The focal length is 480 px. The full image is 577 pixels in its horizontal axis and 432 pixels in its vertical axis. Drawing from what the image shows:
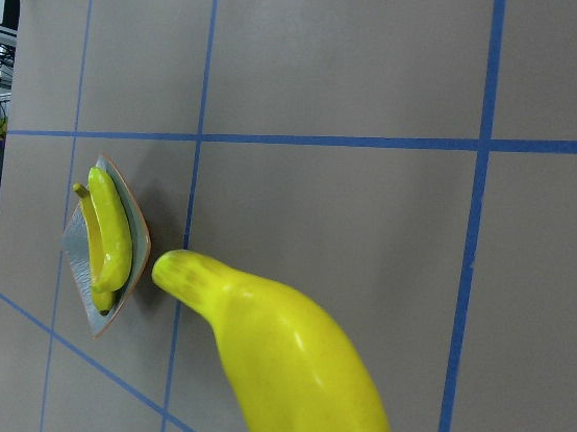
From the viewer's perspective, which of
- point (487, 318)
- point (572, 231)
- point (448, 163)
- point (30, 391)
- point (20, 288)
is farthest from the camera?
point (20, 288)

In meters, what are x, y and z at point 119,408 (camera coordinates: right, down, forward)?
(-0.274, 0.312, 0.782)

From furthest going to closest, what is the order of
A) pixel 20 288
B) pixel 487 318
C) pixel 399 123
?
pixel 20 288, pixel 399 123, pixel 487 318

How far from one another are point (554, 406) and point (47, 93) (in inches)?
42.71

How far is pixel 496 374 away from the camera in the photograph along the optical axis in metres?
0.396

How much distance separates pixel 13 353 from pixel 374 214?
995 millimetres

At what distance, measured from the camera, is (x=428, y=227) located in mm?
441

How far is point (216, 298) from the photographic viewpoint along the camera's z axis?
0.166 m

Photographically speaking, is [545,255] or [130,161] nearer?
[545,255]

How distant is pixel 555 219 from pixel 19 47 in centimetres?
127.1

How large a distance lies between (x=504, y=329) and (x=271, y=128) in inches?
13.29

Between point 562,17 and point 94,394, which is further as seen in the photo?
point 94,394

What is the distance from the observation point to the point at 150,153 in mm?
761

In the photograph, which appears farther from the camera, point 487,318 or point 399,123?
point 399,123

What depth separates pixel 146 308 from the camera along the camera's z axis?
74.4cm

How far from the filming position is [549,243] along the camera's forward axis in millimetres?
374

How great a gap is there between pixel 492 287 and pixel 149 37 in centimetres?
65.3

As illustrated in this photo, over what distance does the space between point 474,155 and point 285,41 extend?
0.277 m

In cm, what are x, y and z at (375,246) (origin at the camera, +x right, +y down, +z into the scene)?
(8.6, 3.0, 47.7)

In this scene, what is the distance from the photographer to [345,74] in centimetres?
51.2

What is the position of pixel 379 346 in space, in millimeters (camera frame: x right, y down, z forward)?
(88, 126, 469)

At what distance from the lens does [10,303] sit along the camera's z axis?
112.7cm

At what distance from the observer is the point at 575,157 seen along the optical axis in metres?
0.364
